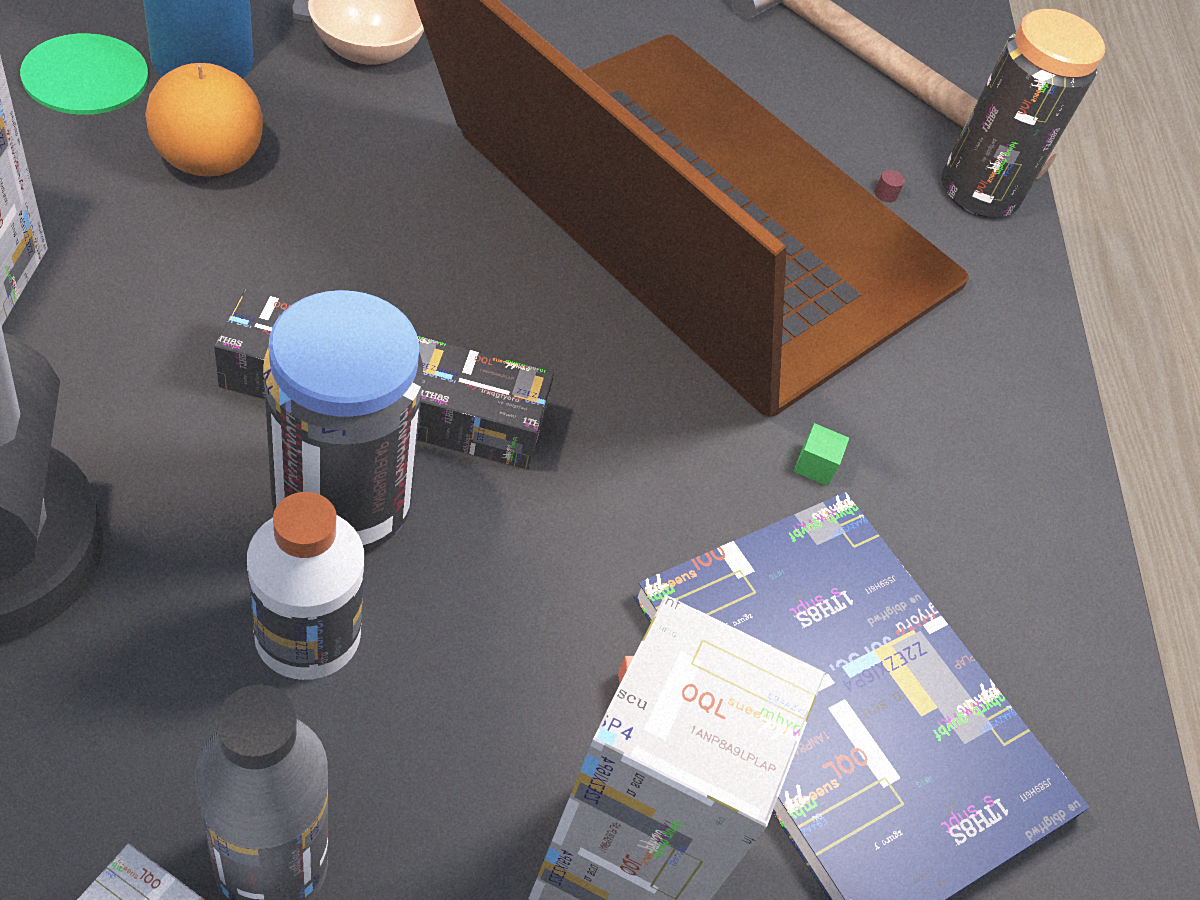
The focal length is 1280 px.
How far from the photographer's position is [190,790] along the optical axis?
64.8cm

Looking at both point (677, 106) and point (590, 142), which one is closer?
point (590, 142)

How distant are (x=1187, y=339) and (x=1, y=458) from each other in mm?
2006

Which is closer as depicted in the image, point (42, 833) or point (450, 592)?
point (42, 833)

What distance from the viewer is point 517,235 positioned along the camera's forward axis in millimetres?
921

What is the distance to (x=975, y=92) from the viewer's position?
3.681 ft

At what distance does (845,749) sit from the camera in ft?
2.31

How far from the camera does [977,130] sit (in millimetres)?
975

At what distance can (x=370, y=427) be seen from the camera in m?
0.65

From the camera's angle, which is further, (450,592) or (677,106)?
(677,106)

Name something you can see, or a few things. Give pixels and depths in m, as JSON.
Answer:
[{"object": "bowl", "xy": [367, 28], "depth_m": 1.025}, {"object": "jar", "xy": [1022, 112], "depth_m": 0.938}]

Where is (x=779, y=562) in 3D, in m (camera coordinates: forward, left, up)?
(0.771, -0.108, -0.068)

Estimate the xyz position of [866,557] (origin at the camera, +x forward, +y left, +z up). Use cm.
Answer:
(78.4, -16.4, -6.6)

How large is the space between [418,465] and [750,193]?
357 millimetres

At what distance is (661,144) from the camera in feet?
2.28

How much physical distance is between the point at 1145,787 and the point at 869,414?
0.952ft

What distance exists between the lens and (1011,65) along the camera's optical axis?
927 millimetres

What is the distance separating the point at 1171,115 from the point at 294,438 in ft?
7.76
